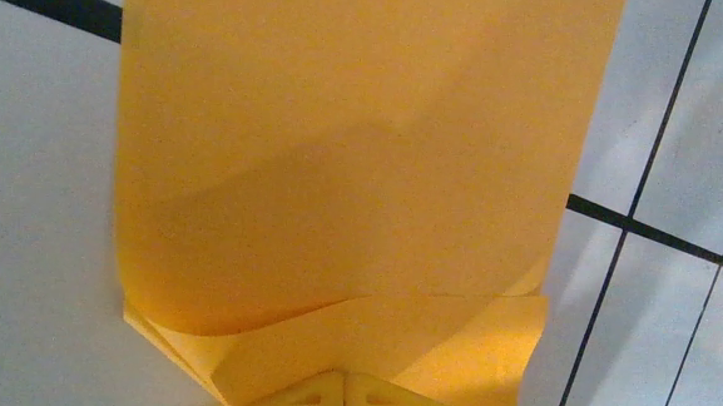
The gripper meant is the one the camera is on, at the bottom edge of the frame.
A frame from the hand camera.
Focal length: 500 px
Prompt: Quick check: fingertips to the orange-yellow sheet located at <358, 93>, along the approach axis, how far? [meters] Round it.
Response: 0.01

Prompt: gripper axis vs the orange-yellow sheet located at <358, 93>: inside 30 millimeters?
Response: No.

